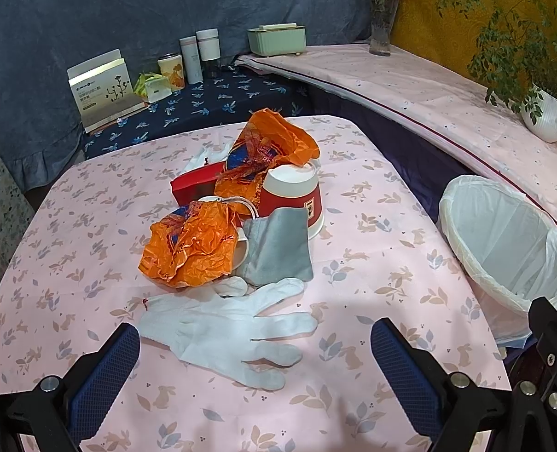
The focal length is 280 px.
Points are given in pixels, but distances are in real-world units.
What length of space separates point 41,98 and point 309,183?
0.951 meters

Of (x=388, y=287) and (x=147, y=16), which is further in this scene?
(x=147, y=16)

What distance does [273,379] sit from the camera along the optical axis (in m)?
0.213

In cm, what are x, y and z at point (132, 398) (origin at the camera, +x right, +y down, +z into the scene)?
(-13.1, 15.9, 19.9)

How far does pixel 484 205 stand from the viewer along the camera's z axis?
0.405m

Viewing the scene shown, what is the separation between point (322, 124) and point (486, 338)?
18.81 inches

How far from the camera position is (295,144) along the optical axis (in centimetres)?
27.3

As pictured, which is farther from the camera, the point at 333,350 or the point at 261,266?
the point at 261,266

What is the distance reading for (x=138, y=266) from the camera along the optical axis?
309 millimetres

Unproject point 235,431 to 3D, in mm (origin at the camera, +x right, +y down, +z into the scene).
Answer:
(-31, 167, 184)

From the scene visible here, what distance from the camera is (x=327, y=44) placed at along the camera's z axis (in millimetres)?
1117

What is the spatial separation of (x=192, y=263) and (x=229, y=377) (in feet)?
0.357

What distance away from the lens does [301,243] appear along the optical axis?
286 millimetres

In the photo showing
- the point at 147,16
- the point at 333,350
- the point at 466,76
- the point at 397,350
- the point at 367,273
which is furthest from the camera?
the point at 466,76

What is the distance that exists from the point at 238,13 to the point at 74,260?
3.400 ft

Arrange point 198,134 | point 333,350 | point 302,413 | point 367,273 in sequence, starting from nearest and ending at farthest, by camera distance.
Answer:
point 302,413 < point 333,350 < point 367,273 < point 198,134

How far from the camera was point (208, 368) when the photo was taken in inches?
8.65

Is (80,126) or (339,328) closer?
(339,328)

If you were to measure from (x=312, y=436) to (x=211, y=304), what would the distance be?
0.153 meters

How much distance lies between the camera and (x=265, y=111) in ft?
0.830

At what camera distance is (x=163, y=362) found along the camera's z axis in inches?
8.94

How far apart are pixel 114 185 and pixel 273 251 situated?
0.348 meters

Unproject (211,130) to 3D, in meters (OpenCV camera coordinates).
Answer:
(-0.134, -0.197, 0.547)
